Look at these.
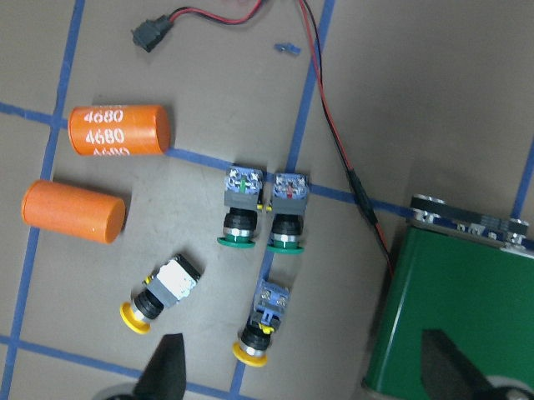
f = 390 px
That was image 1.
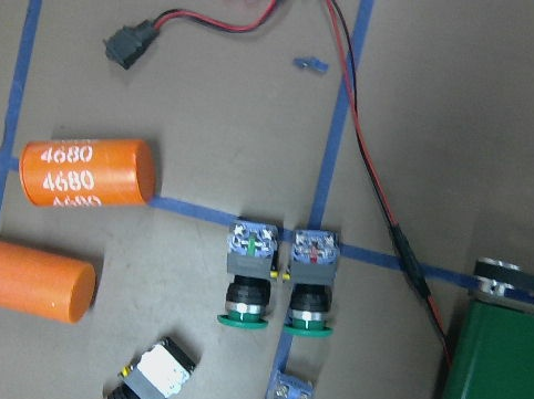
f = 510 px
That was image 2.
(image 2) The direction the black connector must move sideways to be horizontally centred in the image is right.
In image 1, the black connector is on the left.
